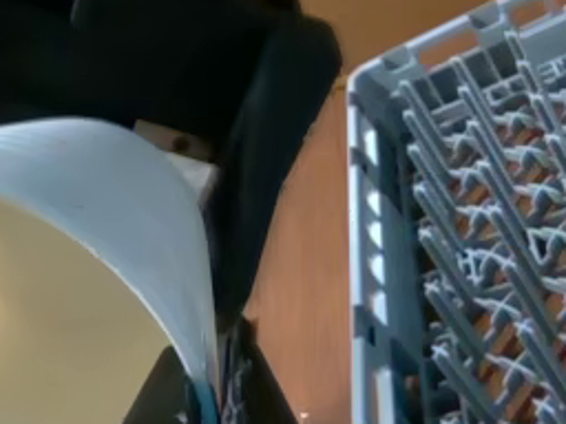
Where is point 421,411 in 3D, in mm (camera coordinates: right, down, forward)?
(94, 138, 532)

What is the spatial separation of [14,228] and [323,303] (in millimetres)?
591

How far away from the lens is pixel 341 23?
2.987 ft

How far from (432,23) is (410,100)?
213 millimetres

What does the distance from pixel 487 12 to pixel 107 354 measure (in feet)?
2.165

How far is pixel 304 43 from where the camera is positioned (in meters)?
0.183

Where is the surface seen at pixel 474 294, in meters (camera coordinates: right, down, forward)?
(0.146, 0.063, 0.588)

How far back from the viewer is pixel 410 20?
0.908 meters

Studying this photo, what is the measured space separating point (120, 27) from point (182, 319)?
12.8 cm

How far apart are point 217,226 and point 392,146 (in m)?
0.567

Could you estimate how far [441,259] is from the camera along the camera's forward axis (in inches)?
22.59

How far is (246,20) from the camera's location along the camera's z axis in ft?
0.611

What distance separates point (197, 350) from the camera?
0.078 meters

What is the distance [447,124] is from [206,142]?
0.578 metres

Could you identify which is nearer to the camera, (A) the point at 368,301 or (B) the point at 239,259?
(B) the point at 239,259

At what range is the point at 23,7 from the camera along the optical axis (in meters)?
0.184

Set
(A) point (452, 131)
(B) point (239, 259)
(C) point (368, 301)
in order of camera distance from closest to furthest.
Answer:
(B) point (239, 259), (C) point (368, 301), (A) point (452, 131)

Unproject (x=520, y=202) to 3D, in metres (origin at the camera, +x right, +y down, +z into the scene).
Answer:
(0.201, -0.010, 0.643)

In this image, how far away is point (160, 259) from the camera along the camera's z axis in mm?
85

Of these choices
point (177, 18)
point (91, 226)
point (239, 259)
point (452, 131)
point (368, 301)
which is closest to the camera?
point (91, 226)

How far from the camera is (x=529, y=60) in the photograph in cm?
72.9

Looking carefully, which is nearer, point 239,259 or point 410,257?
point 239,259
